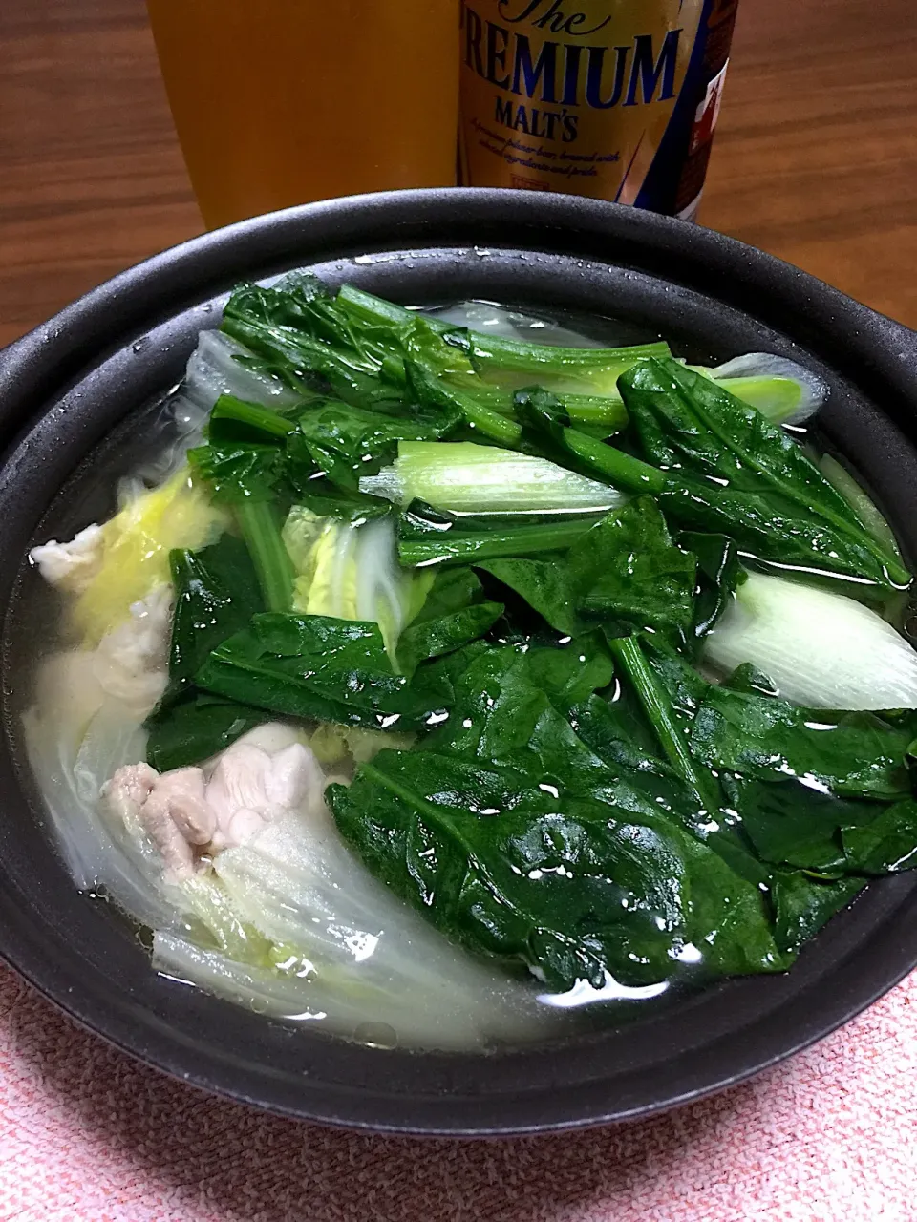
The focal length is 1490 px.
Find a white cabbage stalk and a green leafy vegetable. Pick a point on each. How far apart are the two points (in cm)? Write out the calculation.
White cabbage stalk: at (351, 946), depth ≈ 27.4 cm
Green leafy vegetable: at (545, 873), depth ≈ 26.7 cm
Difference across the image ≈ 3.8 cm
Depth difference = 27.4 - 26.7 = 0.7 cm
Total distance = √(difference across the image² + depth difference²) = √(3.8² + 0.7²) = 3.9 cm
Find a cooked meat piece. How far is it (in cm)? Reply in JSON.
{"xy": [70, 559], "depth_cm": 32.4}
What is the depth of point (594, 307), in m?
0.38
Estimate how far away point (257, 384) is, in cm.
35.8
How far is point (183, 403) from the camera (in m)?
0.36
